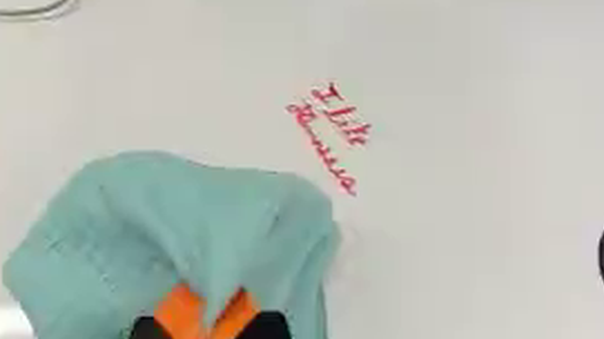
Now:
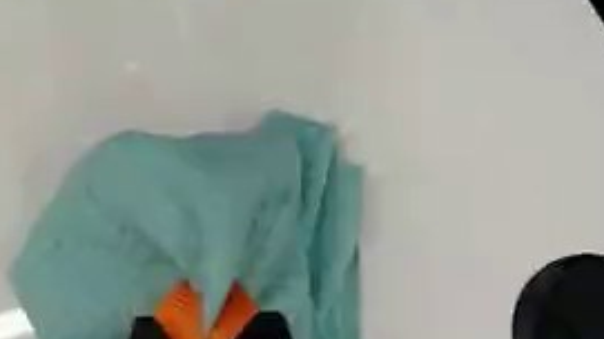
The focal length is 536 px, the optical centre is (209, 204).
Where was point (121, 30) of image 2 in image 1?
[319, 12]
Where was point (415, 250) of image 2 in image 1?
[529, 187]
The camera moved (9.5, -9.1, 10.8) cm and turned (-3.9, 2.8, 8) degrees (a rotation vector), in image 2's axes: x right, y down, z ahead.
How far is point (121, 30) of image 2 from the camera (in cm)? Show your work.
Same point in image 1: (319, 12)
Lens distortion: small
With the camera's turn undone = (319, 12) rotated by (3.9, -2.8, -8) degrees = (264, -41)
Parallax in x = 264 − 121 = 143 px
Pixels from centre = 264 − 209 = 55 px
Depth = (focal length × move right − pixels from centre × move ahead) / parallax = (536 × 9.5 − 55 × 10.8) / 143 = (5092 − 594) / 143 = 4498 / 143 = 31.5 cm
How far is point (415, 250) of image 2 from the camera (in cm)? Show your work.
Same point in image 1: (529, 187)
Lens distortion: small
With the camera's turn undone = (529, 187) rotated by (3.9, -2.8, -8) degrees = (489, 110)
Parallax in y = 110 − 250 = -140 px
Pixels from centre = 110 − 204 = -94 px
Depth = (focal length × move down − pixels from centre × move ahead) / parallax = (536 × (-9.1) − (-94) × 10.8) / (-140) = (-4877.6 − (-1015.2)) / (-140) = -3862.4 / (-140) = 27.6 cm
